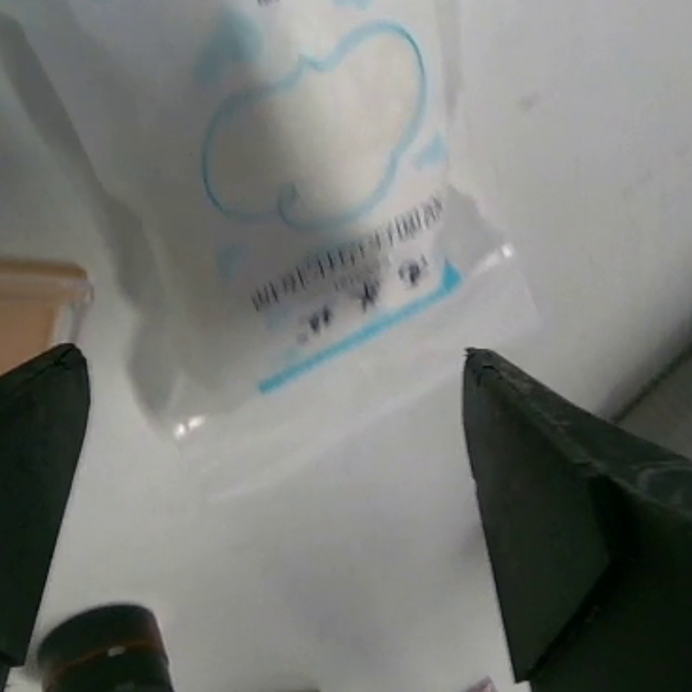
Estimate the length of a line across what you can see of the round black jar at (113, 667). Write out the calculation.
Physical span ≈ 4.5 cm
Opposite edges: (41, 678), (168, 660)
Span in the image = sqrt((168 - 41)^2 + (678 - 660)^2) = 128 px
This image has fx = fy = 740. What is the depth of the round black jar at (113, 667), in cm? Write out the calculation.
Depth = focal length * physical span / span in the image = 740 * 4.5 / 128 = 26.0 cm
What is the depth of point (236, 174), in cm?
14.0
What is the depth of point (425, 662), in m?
0.421
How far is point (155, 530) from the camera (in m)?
0.261
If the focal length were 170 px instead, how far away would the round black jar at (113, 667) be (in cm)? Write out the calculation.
Depth = focal length * physical span / span in the image = 170 * 4.5 / 128 = 6.0 cm
